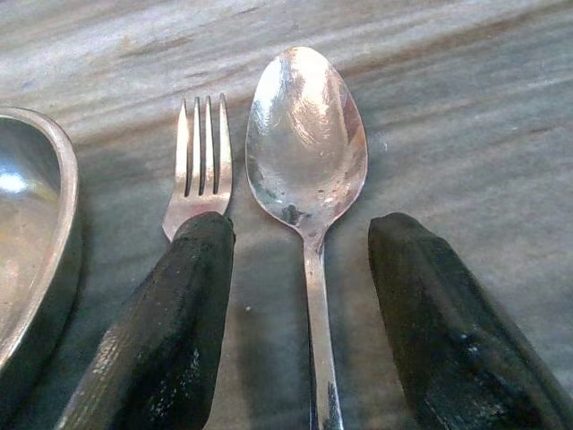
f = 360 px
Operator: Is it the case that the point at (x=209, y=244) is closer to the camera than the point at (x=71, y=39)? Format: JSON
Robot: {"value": true}
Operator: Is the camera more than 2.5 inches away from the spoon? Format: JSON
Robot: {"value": true}
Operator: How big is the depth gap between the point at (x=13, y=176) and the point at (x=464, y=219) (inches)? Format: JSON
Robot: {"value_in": 1.4}
